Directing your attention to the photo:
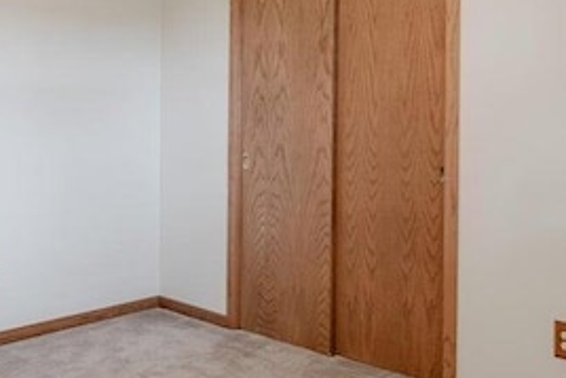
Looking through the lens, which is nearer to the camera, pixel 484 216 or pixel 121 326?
pixel 484 216

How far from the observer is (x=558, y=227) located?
8.92ft

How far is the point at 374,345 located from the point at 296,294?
468 millimetres

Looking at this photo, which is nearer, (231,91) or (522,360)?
(522,360)

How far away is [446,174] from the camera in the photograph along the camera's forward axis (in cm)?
297

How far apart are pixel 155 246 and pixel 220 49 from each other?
4.06ft

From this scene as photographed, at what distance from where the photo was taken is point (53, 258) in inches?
141

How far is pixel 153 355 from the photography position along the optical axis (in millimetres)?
3296

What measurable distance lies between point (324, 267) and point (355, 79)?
3.01 feet

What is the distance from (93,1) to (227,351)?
1980mm

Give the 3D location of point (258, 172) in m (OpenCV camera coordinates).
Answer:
(-0.14, -0.09, 3.68)

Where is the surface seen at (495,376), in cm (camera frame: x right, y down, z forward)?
(81, 73, 289)

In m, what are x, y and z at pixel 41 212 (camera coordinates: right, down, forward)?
(-1.27, 0.12, 3.51)

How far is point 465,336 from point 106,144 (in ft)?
6.81

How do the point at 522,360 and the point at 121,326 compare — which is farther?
the point at 121,326

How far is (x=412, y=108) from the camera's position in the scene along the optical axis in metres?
3.12

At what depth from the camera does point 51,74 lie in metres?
3.49

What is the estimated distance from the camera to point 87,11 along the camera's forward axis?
11.9 ft

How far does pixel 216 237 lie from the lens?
3845 millimetres

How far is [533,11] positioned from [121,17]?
7.08ft

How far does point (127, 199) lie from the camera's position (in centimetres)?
392
